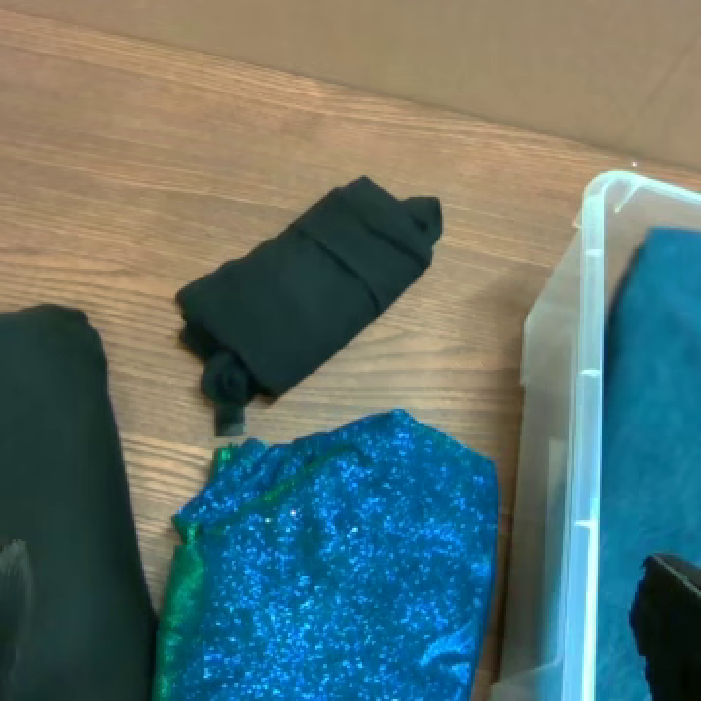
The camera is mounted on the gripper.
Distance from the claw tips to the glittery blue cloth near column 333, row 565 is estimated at 23.9 cm.
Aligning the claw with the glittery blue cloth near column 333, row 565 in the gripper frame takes 0.2 cm right and 16.7 cm down.
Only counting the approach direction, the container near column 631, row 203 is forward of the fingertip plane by 33.2 cm.
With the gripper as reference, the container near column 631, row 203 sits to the right.
